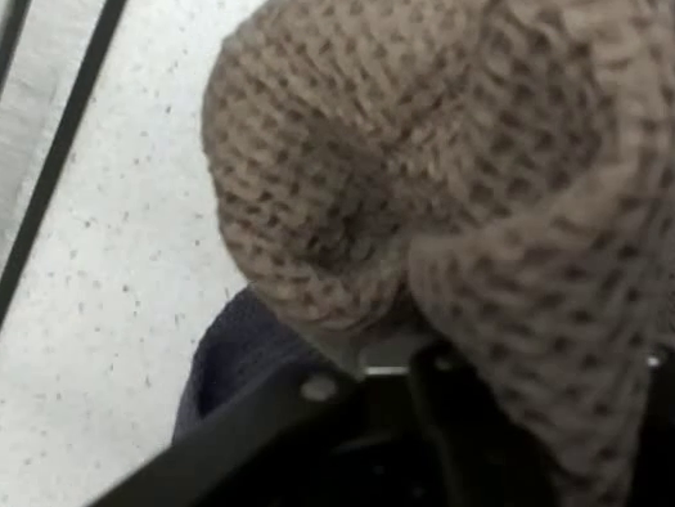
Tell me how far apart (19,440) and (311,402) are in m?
0.280

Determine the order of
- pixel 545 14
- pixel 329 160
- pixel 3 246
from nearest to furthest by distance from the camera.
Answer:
pixel 545 14, pixel 329 160, pixel 3 246

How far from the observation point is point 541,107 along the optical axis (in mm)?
108

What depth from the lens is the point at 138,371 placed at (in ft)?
1.149

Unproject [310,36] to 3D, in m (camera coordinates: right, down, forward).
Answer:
(-0.004, -0.029, 0.125)

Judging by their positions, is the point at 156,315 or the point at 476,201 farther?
the point at 156,315

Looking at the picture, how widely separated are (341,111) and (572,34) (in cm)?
3.5

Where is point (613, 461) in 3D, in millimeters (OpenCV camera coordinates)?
(33, 25, 114)

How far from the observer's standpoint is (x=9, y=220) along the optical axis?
33.4cm

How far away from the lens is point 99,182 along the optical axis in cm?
32.9

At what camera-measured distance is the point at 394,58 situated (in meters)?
0.119

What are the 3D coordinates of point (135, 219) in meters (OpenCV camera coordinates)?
(-0.072, -0.012, 0.332)

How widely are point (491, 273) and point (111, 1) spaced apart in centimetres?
23.5

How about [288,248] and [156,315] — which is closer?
[288,248]

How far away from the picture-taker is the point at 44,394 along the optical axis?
1.175 feet

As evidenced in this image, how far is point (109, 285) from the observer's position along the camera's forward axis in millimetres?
341

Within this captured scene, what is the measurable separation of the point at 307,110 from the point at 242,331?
207 mm

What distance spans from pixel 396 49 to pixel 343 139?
0.050 ft

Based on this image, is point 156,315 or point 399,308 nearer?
point 399,308

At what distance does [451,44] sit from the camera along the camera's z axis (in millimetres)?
116

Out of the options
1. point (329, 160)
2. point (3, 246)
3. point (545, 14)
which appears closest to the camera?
point (545, 14)

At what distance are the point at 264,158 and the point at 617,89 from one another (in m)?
0.053

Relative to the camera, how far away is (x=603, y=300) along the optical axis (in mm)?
108
